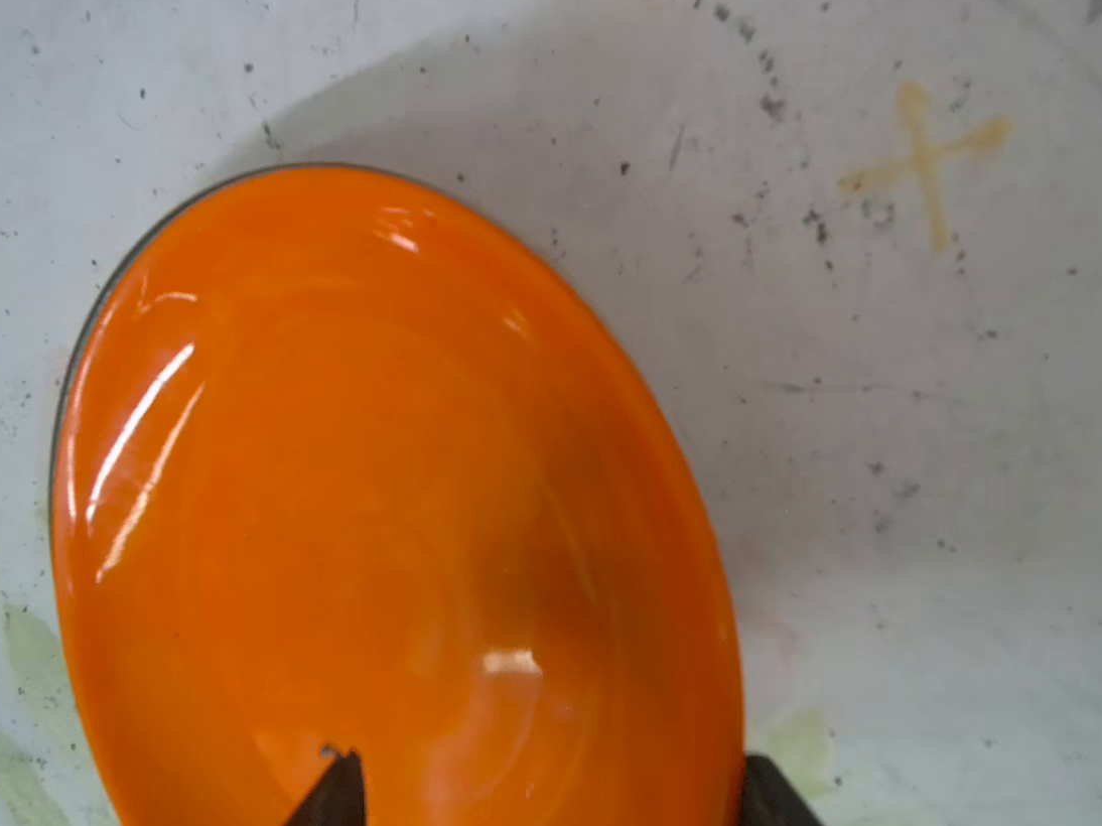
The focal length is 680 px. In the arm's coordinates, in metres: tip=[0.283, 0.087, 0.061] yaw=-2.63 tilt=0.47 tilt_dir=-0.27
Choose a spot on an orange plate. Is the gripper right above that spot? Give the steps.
Orange plate: pixel (384, 502)
Going straight down, the gripper lands at: (603, 666)
Error right in the picture ≈ -0.049 m
Error up in the picture ≈ 0.024 m
Picture right, in the arm's axes = (cos(yaw), sin(yaw)) = (cos(-2.63), sin(-2.63)) = (-0.872, -0.490)
Picture up, in the arm's axes = (-sin(yaw), cos(yaw)) = (0.490, -0.872)
Move = error right × picture right + error up × picture up = -0.049 × (-0.872, -0.490) + 0.024 × (0.490, -0.872) = (0.054, 0.003) m
Target = tip + move = (0.283, 0.087) + (0.054, 0.003) = (0.337, 0.090) m
Distance to move = √(0.054² + 0.003²) = 0.054 m
Lined up (within 0.02 m)? 0.054 ≥ 0.02, so no
